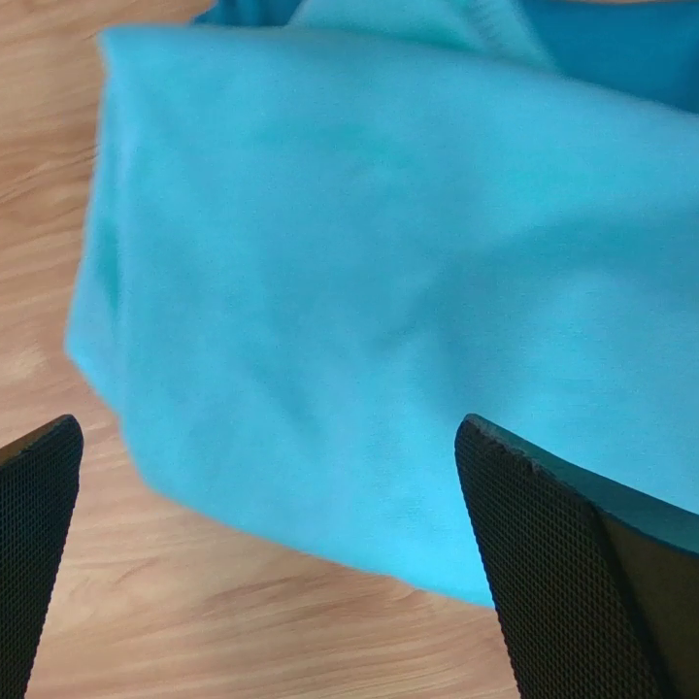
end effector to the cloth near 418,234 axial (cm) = 8.9
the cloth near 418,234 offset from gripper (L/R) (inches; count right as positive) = 2.0
